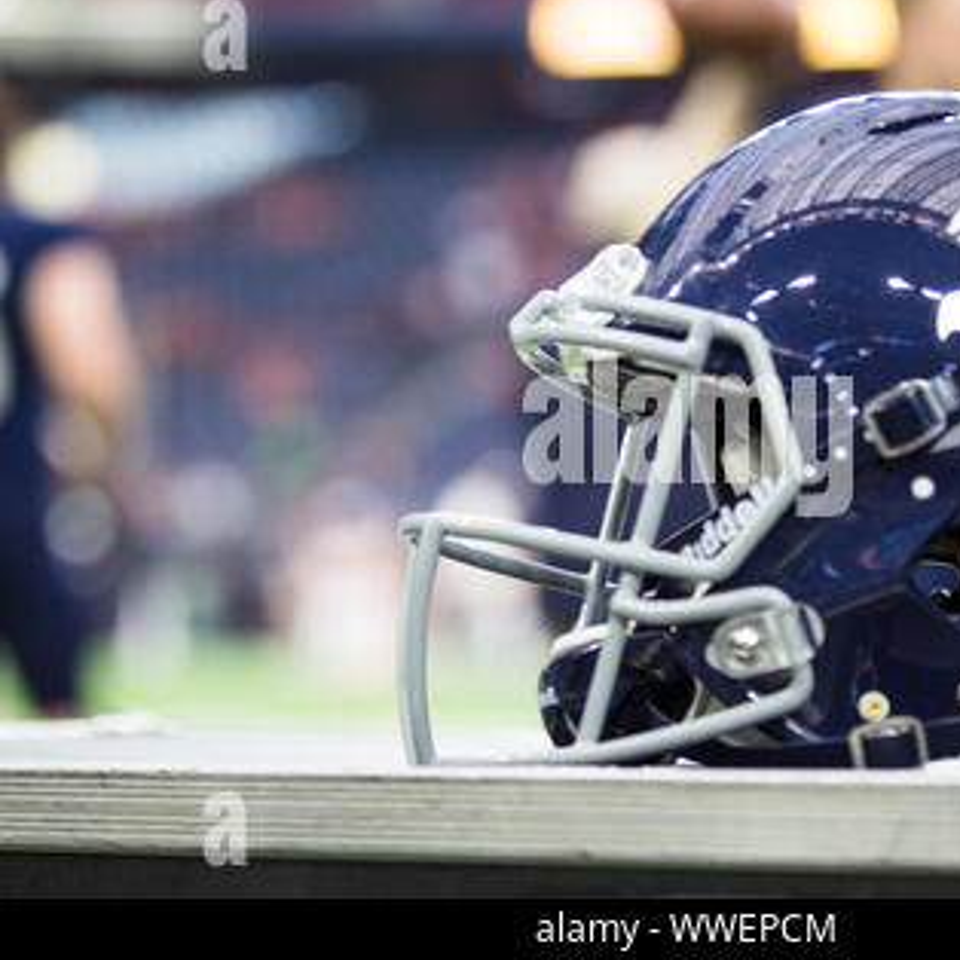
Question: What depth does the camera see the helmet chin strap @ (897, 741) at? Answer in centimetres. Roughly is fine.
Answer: Its depth is about 119 centimeters.

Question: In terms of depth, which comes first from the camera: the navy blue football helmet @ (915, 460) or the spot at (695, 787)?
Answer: That would be the spot at (695, 787).

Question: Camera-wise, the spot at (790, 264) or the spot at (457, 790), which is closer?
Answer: The spot at (457, 790) is nearer.

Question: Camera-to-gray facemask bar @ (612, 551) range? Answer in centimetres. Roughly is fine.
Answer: It's 120 centimeters away.

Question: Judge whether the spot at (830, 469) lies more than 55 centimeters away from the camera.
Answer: yes

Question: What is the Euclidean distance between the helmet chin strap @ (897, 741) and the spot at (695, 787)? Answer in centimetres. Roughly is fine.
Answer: It comes to 15 centimeters.

